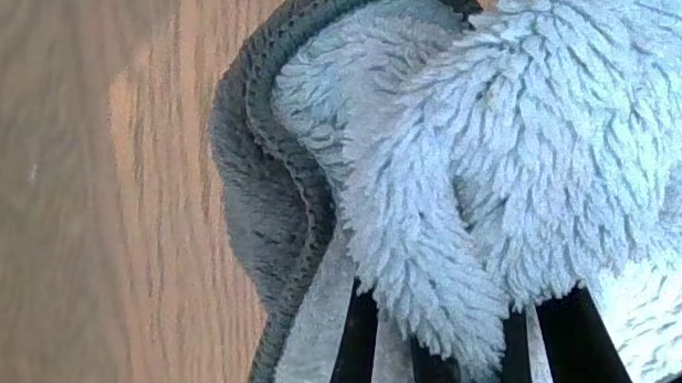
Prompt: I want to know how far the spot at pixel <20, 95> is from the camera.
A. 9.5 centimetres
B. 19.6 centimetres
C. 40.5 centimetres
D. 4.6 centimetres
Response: C.

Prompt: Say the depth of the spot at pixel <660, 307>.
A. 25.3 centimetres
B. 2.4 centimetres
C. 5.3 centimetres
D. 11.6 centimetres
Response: D.

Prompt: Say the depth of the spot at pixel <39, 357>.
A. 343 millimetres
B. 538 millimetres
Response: B.

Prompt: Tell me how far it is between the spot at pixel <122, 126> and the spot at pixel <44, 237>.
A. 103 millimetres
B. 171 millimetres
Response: A.

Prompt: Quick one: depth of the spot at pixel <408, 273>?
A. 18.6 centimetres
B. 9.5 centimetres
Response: B.

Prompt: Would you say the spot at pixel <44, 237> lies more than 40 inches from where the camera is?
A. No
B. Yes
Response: A.

